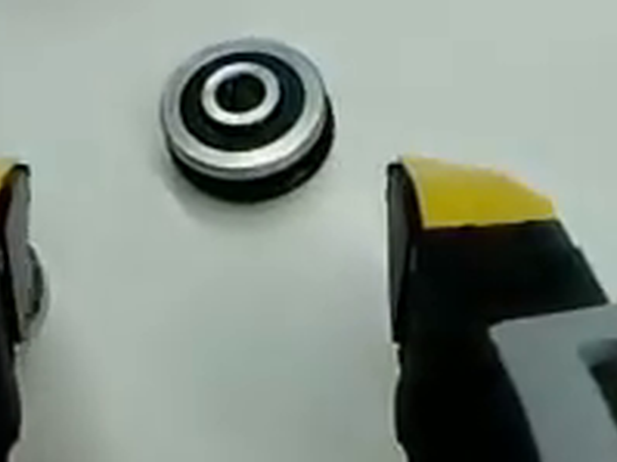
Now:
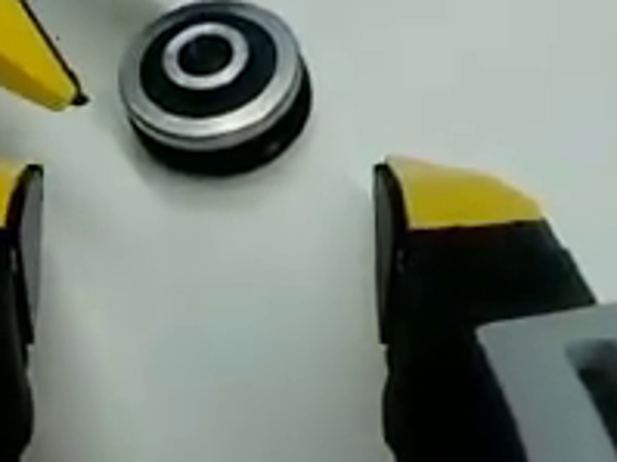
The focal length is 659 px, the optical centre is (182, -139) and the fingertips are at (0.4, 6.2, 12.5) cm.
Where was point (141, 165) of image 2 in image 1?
[176, 190]
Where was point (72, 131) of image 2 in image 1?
[106, 155]
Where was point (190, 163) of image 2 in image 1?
[224, 191]
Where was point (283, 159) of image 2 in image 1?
[309, 186]
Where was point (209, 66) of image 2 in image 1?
[244, 104]
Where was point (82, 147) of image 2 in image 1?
[119, 171]
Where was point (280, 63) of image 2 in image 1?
[308, 100]
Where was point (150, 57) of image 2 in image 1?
[188, 92]
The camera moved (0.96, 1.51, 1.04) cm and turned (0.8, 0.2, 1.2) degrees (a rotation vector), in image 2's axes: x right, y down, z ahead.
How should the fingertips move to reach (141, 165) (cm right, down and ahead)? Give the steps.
Match in image 1: (176, 190)
Lens distortion: too large to triangulate
Estimated depth ~ 14.2 cm
Right of the camera ~ -1.0 cm
Down from the camera ~ 7.1 cm
Offset = (right, down, depth) - fingertips = (-1.0, 7.1, 14.2) - (0.4, 6.2, 12.5) = (-1.4, 0.9, 1.7) cm
Between the fingers? no
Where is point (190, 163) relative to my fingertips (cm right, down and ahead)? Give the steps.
Match in image 1: (224, 191)
Lens distortion: too large to triangulate
Estimated depth ~ 13.4 cm
Right of the camera ~ 0.2 cm
Down from the camera ~ 6.6 cm
Offset = (right, down, depth) - fingertips = (0.2, 6.6, 13.4) - (0.4, 6.2, 12.5) = (-0.2, 0.4, 0.9) cm
Between the fingers? maybe
